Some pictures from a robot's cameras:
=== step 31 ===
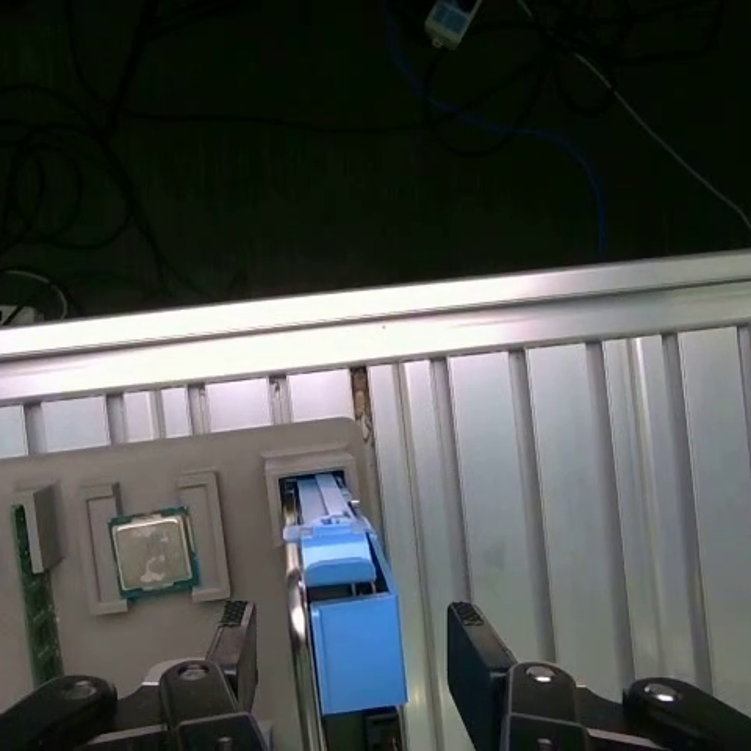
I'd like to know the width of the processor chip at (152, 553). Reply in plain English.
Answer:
The estimated width of the processor chip at (152, 553) is 3.6 cm.
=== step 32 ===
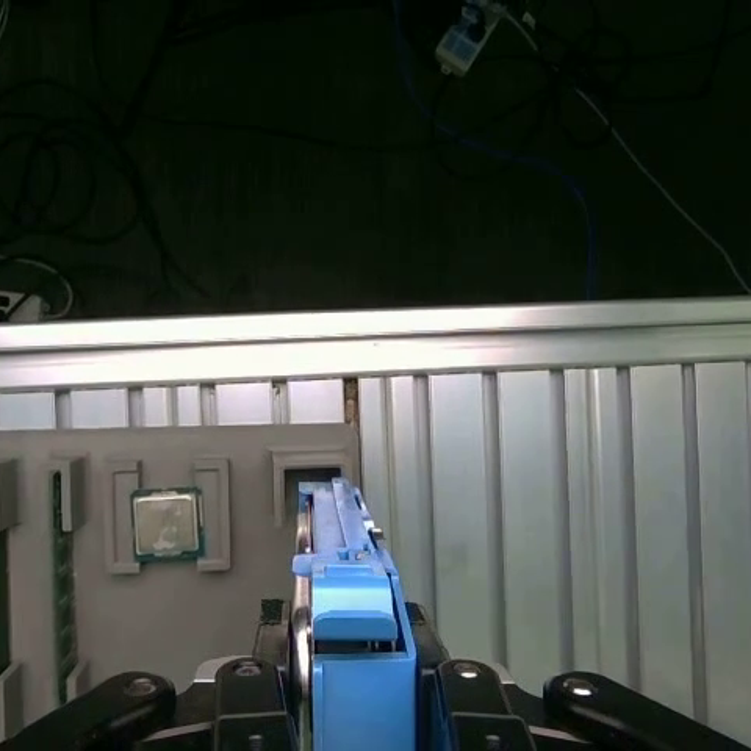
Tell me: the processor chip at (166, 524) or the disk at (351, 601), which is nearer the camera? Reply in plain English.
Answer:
Comparing the processor chip at (166, 524) with the disk at (351, 601), the nearer to the camera is the disk.
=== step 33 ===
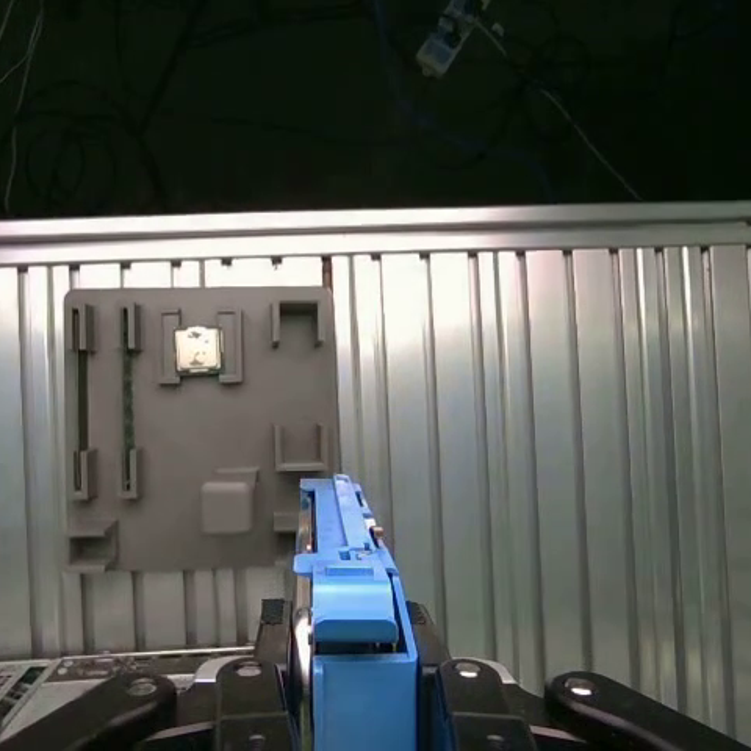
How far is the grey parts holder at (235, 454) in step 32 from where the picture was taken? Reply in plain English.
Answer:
The depth of the grey parts holder at (235, 454) in step 32 is 33.3 cm.
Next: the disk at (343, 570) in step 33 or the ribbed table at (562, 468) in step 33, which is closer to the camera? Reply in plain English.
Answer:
Checking the disk at (343, 570) in step 33 against the ribbed table at (562, 468) in step 33, the one with less depth is the disk.
